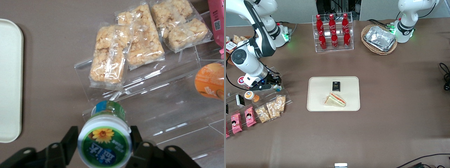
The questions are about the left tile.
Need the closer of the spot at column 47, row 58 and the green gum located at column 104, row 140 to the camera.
the green gum located at column 104, row 140

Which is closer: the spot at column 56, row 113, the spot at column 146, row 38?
the spot at column 146, row 38

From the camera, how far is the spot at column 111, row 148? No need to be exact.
13 cm

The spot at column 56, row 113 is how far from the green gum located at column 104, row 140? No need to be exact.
22 cm

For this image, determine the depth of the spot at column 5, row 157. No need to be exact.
32 cm

